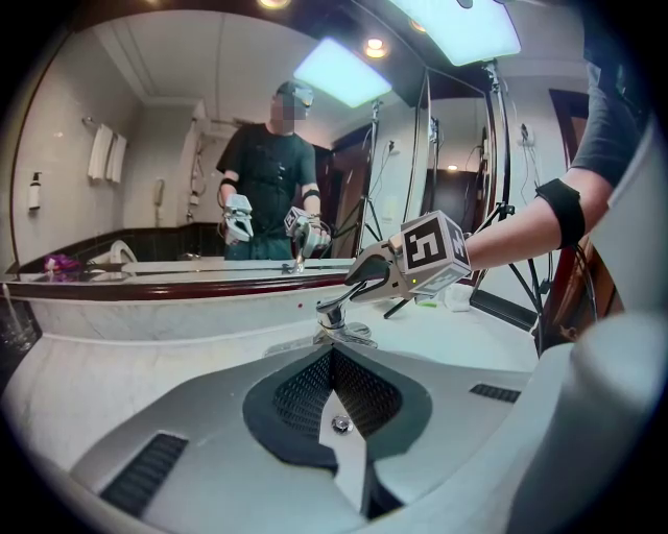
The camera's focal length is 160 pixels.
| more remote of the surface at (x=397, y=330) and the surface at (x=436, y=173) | The surface at (x=436, y=173). |
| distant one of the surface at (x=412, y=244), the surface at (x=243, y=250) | The surface at (x=243, y=250). |
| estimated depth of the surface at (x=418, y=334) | 15.8 inches. |
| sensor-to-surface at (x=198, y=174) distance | 55.1 inches. |
